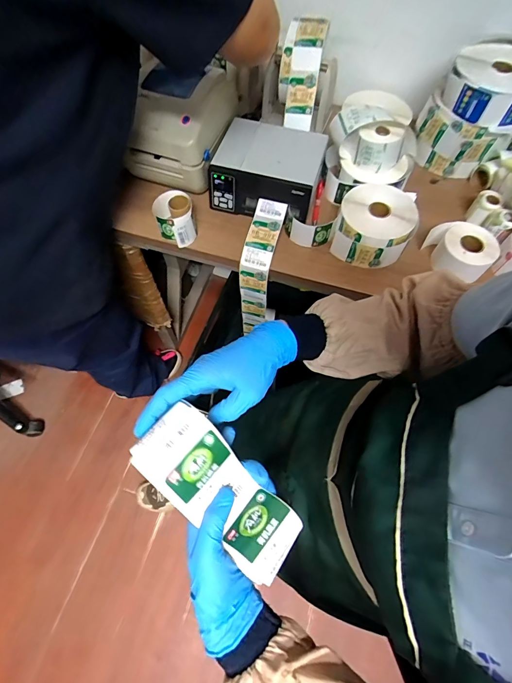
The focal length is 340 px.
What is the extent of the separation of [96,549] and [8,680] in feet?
1.420

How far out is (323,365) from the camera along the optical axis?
42.2cm

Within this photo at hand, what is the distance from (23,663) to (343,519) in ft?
4.493

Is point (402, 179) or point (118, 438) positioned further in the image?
point (118, 438)

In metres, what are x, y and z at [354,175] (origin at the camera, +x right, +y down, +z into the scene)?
(0.216, -0.362, 0.746)

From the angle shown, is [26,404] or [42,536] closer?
[42,536]

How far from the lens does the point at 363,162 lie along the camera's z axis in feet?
2.355

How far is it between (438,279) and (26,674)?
1.629 m

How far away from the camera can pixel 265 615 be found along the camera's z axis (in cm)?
33.6

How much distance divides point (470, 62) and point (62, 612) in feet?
5.780

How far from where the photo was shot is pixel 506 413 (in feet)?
0.786

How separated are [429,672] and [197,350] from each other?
102.0cm

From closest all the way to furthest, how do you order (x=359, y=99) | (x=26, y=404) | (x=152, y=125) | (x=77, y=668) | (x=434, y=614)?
(x=434, y=614) < (x=152, y=125) < (x=359, y=99) < (x=77, y=668) < (x=26, y=404)

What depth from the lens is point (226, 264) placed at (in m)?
0.763

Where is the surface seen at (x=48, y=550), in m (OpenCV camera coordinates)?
(-0.776, 0.783, 1.279)

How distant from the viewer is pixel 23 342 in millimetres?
613

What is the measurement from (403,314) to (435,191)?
1.828 ft

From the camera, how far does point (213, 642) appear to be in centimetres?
31.1

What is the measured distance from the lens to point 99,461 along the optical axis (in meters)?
1.405

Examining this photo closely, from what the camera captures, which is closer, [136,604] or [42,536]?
[136,604]

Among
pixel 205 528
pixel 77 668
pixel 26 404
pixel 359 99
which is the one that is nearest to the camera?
pixel 205 528

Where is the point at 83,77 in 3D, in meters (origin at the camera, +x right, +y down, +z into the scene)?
(-0.218, -0.333, 0.431)

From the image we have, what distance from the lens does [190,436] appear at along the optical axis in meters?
0.314
